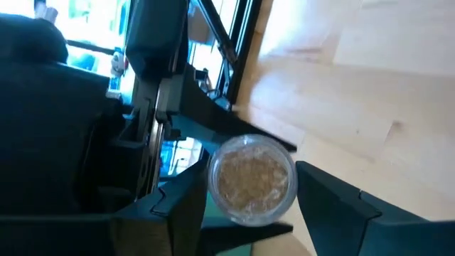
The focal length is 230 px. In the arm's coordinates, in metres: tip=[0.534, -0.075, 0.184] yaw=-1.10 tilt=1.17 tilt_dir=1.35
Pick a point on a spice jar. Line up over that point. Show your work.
Spice jar: pixel (253, 177)
Where the gripper would land: (250, 170)
Gap right in the image ≈ 0.007 m
Gap up in the image ≈ -0.004 m
Image right, in the arm's axes = (cos(yaw), sin(yaw)) = (cos(-1.10), sin(-1.10)) = (0.454, -0.891)
Image up, in the arm's axes = (-sin(yaw), cos(yaw)) = (0.891, 0.454)
Move = gap right · image right + gap up · image up = 0.007 · (0.454, -0.891) + (-0.004) · (0.891, 0.454) = (0.000, -0.008) m
New position = tip + move = (0.534, -0.075) + (0.000, -0.008) = (0.534, -0.083) m
Distance to move = √(0.000² + (-0.008)²) = 0.008 m
Lined up before moving (within 0.02 m)? 0.008 < 0.02, so yes
